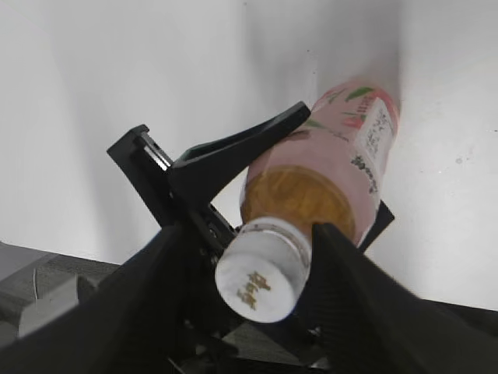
Treated as a south-up map, would the bottle seen at (319, 177) lie to the south of the cap seen at (261, 274)?
yes
Treating the image as a 2D array with row 0 at the bottom, is the bottle seen at (319, 177) in a higher-numbered row than the cap seen at (261, 274)?
yes
